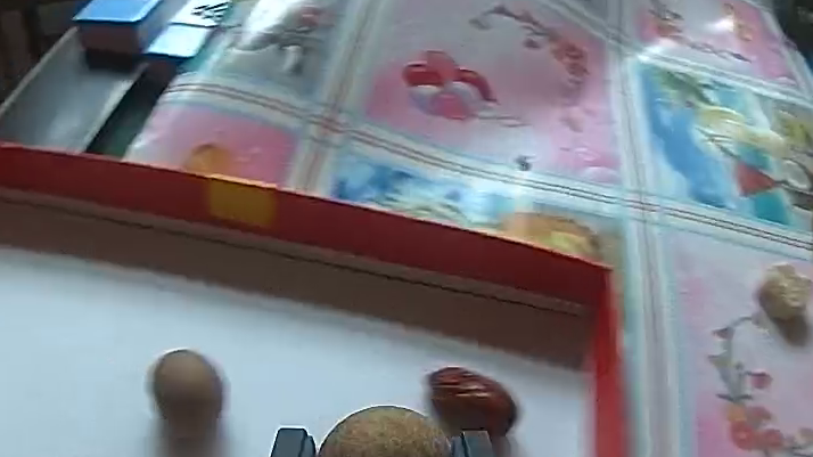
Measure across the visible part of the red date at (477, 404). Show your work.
Physical size ~ 3.0 cm
Edge pixels: (427, 394), (520, 413)
Size in pixels = sqrt((520 - 427)**2 + (413 - 394)**2) = 95 px
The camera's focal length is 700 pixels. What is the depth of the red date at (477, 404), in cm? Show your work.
Depth = focal length * physical size / size in pixels = 700 * 3.0 / 95 = 22.1 cm
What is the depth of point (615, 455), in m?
0.203
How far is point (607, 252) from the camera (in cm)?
29.0
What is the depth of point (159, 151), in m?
0.282
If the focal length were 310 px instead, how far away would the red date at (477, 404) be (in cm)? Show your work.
Depth = focal length * physical size / size in pixels = 310 * 3.0 / 95 = 9.8 cm
